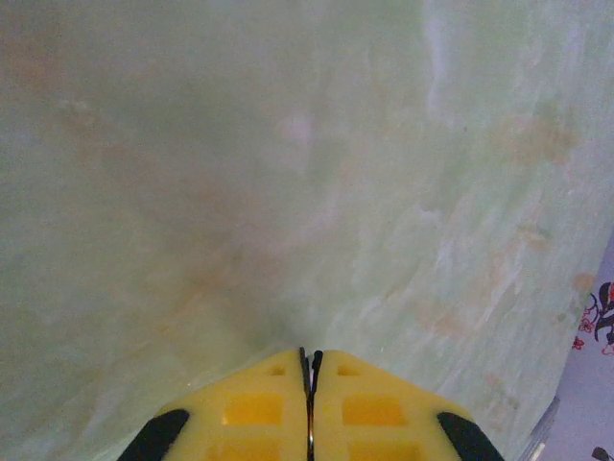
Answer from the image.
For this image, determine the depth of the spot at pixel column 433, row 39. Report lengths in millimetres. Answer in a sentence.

The distance from the camera to the spot at pixel column 433, row 39 is 108 millimetres.

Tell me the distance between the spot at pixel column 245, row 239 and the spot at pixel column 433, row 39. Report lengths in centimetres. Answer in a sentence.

Measured in 3D, the distance from the spot at pixel column 245, row 239 to the spot at pixel column 433, row 39 is 7.9 centimetres.

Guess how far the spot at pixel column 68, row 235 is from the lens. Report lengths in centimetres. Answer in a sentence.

The z-distance from the camera to the spot at pixel column 68, row 235 is 6.2 centimetres.

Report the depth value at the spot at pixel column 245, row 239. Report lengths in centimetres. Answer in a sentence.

The estimated depth of the spot at pixel column 245, row 239 from the camera is 8.6 centimetres.

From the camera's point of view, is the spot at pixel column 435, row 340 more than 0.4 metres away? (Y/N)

N

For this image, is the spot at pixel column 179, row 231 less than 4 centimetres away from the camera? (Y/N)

N

